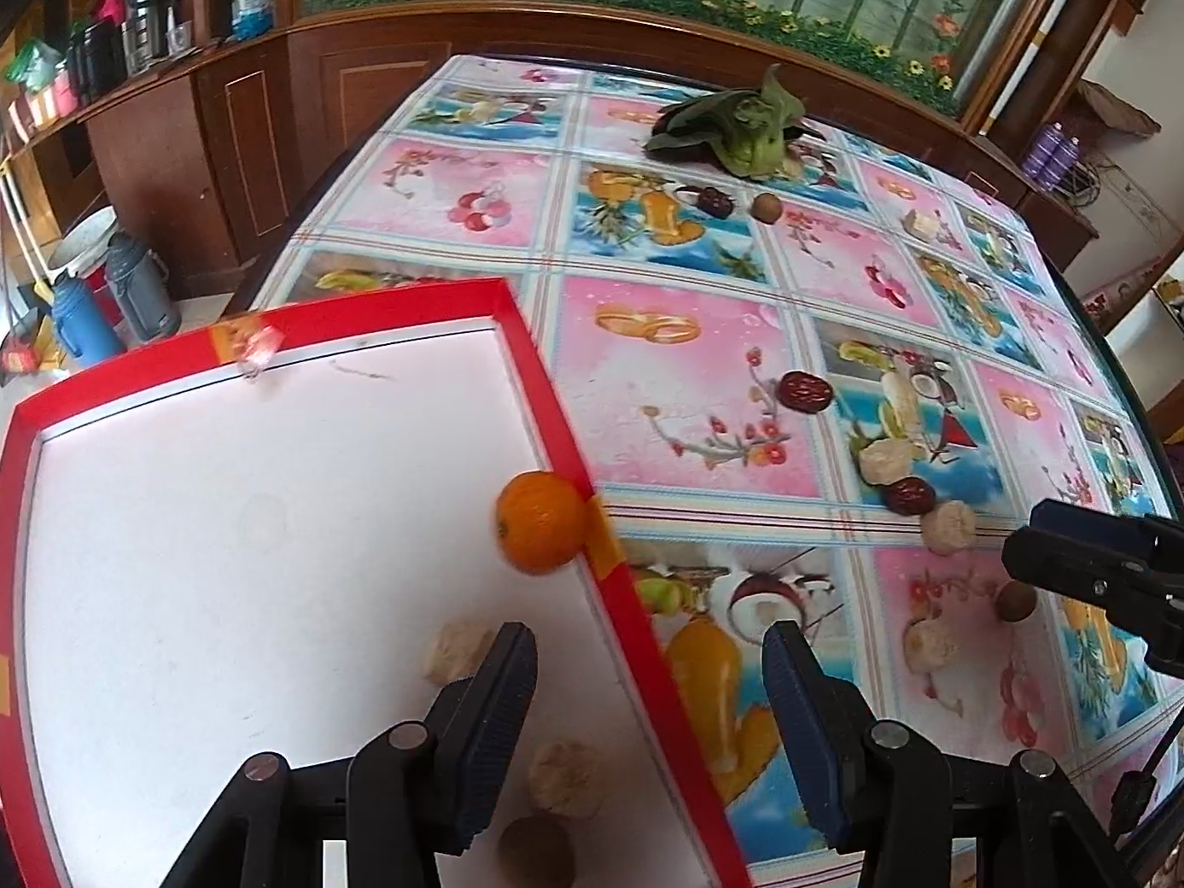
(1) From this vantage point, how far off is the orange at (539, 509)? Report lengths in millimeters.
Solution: That's 162 millimeters.
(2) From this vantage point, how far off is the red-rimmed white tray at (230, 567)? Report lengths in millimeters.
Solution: That's 142 millimeters.
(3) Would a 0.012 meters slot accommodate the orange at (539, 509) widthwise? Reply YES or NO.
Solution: NO
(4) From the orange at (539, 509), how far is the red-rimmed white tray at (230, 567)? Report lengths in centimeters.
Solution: Around 11.7 centimeters, point to point.
